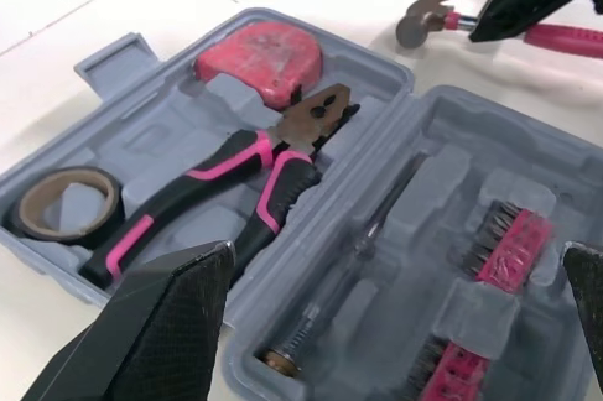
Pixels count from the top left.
**Question:** If an object at the centre and the tape roll were listed from right to left, would the tape roll be listed before or after the centre object?
**Answer:** after

**Question:** When the tape roll is dragged toward the photo's centre, which side of it leads, right or left?
**Answer:** right

**Question:** In a list sorted by increasing x-coordinate, would an object exactly at the image centre come before or after the tool case at (160, 119)?
**Answer:** after

